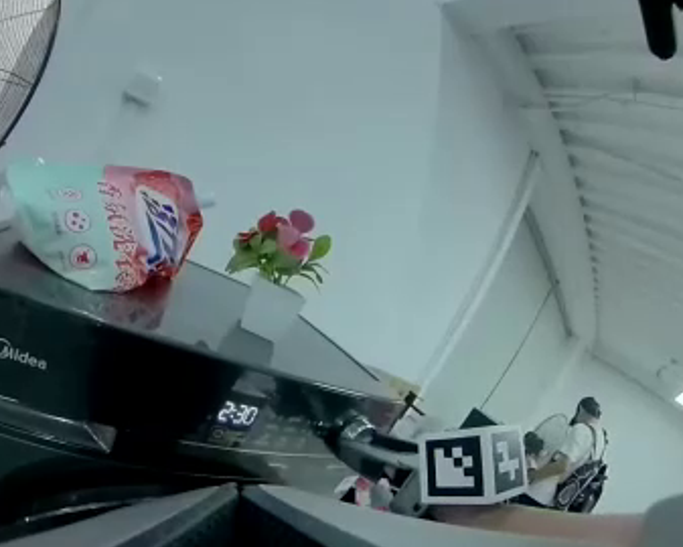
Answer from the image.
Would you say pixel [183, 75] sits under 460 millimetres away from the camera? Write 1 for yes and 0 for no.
0
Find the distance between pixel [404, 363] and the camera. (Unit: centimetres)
179.7 centimetres
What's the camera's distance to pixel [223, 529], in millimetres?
72 millimetres
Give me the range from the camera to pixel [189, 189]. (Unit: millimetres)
369 millimetres
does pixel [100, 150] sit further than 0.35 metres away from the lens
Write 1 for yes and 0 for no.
1
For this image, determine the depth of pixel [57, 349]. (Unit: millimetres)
154 millimetres
